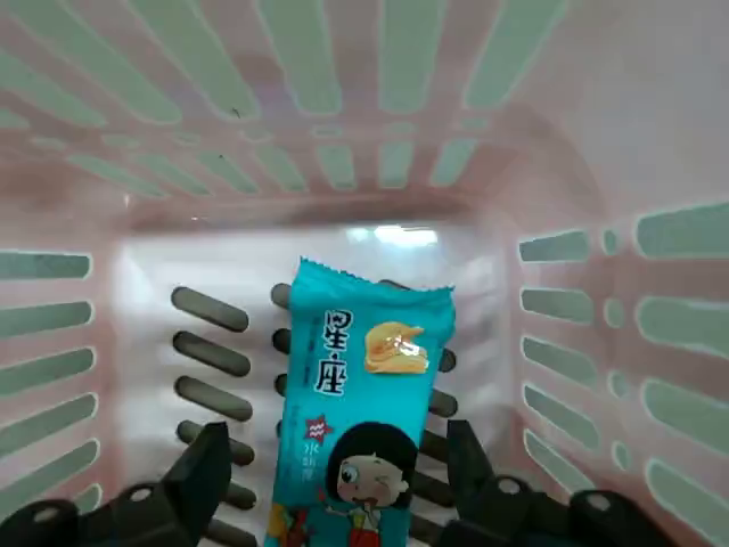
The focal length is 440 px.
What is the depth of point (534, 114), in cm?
9.1
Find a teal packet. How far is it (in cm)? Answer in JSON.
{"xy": [368, 341], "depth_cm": 14.2}
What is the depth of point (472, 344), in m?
0.173
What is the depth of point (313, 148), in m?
0.114
